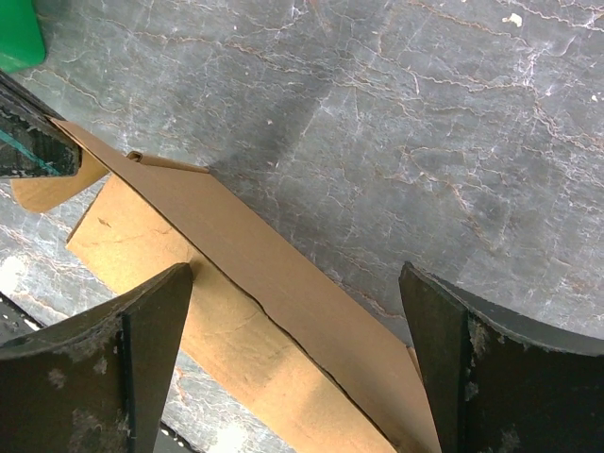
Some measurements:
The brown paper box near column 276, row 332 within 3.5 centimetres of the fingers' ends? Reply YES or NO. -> YES
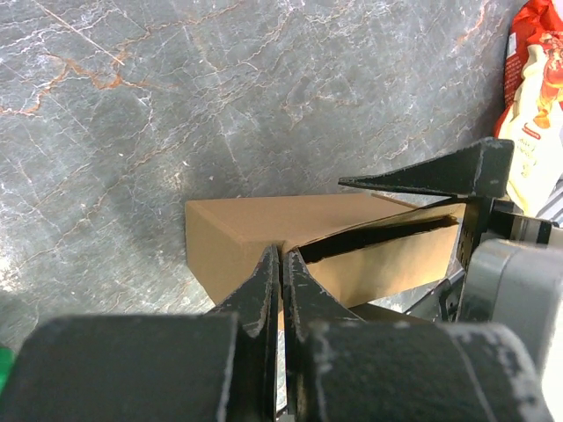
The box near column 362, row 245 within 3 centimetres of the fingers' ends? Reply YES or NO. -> NO
